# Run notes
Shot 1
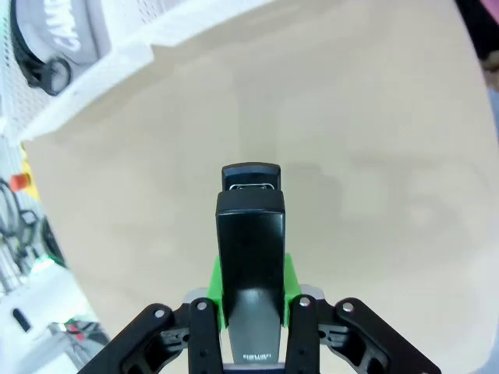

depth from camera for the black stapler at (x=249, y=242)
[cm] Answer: ~10.6cm.
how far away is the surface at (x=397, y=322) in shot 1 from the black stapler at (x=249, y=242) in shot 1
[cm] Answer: ~26.0cm.
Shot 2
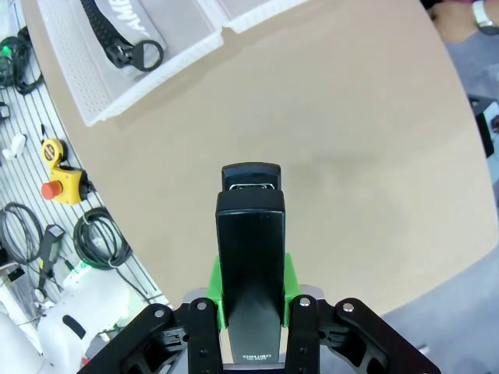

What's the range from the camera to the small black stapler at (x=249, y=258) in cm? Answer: ~10.8cm.
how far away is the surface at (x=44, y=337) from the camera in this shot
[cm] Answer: ~38.4cm.
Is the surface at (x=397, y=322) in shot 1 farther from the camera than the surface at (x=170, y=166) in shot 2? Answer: Nope.
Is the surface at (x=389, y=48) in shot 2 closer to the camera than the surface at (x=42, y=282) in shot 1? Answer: Yep.
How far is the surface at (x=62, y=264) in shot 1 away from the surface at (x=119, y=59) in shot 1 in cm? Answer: ~55.0cm.
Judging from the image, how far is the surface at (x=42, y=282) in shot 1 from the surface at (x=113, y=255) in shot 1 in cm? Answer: ~34.6cm.
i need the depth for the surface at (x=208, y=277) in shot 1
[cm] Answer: ~31.1cm.
